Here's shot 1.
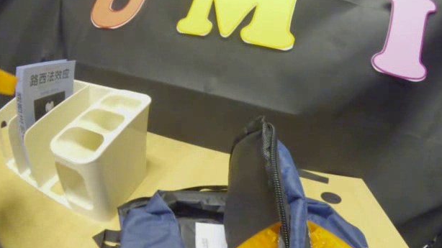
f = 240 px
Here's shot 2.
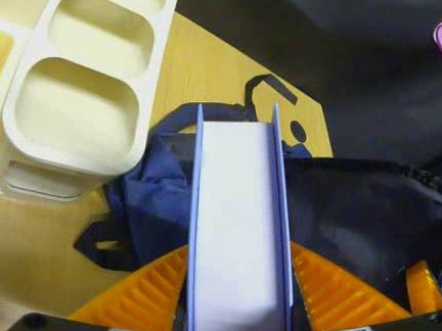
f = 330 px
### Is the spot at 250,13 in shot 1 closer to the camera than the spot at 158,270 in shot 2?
No.

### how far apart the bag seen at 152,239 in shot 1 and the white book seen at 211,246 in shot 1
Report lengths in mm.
Roughly 92 millimetres.

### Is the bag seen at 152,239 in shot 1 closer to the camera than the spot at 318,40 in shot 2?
Yes.

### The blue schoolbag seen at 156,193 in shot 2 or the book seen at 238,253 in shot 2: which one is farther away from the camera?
The blue schoolbag.

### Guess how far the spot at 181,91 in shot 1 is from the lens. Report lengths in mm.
Roughly 696 millimetres.

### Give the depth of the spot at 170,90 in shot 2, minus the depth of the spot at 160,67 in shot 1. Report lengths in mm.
-228 millimetres.

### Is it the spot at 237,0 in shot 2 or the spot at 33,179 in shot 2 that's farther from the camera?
The spot at 237,0 in shot 2.

